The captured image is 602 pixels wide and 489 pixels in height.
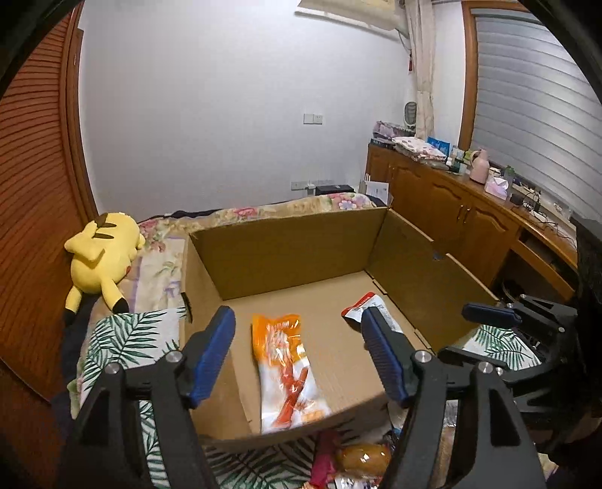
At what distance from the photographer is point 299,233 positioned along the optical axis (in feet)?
1.06

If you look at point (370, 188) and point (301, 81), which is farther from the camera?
point (370, 188)

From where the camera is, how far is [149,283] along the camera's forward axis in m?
0.69

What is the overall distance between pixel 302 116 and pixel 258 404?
1953 mm

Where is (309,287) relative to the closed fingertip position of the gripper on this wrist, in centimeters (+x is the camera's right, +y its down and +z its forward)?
(1.6, 2.6, 24.4)

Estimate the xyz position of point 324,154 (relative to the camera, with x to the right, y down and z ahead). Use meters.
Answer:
(0.229, -0.867, 1.963)

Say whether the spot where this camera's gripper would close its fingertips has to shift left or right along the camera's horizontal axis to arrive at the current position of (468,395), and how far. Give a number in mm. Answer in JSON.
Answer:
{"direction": "right", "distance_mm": 63}

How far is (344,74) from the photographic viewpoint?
5.078 feet

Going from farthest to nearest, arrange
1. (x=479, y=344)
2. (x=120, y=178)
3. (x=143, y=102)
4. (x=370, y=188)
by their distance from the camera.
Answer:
(x=370, y=188) → (x=120, y=178) → (x=143, y=102) → (x=479, y=344)

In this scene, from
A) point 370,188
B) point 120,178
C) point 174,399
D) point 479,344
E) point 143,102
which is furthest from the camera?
point 370,188

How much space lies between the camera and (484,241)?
1067 millimetres

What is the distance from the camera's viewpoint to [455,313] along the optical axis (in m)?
0.24

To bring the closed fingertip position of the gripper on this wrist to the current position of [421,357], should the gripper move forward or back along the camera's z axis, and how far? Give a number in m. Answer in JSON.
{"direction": "back", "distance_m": 0.058}

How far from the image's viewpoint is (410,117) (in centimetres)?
181.3

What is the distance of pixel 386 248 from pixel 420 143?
5.485 ft

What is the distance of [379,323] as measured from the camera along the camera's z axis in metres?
0.10

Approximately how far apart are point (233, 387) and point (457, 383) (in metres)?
0.22

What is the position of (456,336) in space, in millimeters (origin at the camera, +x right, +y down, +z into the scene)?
(205, 113, 234)

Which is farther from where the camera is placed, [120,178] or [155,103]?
[120,178]

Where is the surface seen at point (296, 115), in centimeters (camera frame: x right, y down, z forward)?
(-2.7, -110.2, 166.9)

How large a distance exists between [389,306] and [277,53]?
1895mm

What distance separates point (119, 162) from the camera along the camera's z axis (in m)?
1.32

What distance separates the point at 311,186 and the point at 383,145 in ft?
2.57

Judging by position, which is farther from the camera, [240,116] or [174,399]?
[240,116]

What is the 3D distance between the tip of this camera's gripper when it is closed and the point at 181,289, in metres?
0.12

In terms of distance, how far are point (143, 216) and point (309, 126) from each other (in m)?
1.63

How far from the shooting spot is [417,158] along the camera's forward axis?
1.45m
